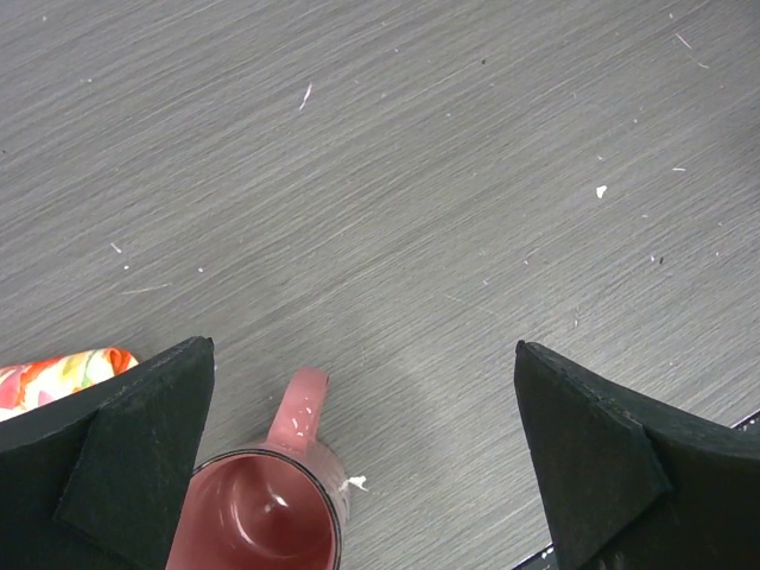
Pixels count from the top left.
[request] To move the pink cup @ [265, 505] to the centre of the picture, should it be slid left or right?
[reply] right
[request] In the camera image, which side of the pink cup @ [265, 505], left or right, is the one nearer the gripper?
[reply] right
